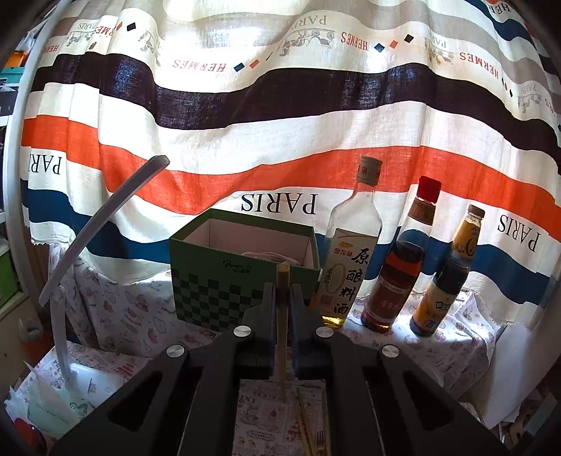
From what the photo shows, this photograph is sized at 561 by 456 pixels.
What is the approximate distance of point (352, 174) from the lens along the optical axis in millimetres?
309

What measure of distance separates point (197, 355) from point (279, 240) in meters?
0.283

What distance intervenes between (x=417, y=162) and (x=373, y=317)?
252 millimetres

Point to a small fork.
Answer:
(319, 439)

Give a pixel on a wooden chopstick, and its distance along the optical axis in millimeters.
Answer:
(281, 315), 118 millimeters

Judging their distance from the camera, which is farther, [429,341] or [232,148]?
[429,341]

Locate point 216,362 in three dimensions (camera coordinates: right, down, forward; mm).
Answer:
(-21, 43, 60)

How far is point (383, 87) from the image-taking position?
23.4 cm

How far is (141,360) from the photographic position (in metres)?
0.316

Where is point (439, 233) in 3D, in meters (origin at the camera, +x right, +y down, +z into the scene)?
(0.257, -0.001, 0.275)

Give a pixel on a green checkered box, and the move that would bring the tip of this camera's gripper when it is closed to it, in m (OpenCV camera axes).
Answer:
(241, 274), offset (-0.040, 0.008, 0.098)

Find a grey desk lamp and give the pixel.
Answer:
[80, 245]

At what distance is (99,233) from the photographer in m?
0.267

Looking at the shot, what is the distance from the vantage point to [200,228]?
316 mm

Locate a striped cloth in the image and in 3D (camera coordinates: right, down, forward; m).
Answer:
[280, 123], at (0.002, -0.130, 0.229)

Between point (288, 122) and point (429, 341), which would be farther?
point (429, 341)

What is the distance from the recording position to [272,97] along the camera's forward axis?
0.205 meters

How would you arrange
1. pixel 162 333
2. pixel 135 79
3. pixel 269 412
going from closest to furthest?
pixel 135 79, pixel 269 412, pixel 162 333

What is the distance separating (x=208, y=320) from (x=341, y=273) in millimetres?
191

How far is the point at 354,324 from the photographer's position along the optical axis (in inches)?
12.75

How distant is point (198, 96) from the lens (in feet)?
0.821

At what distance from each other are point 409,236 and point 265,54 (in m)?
0.326
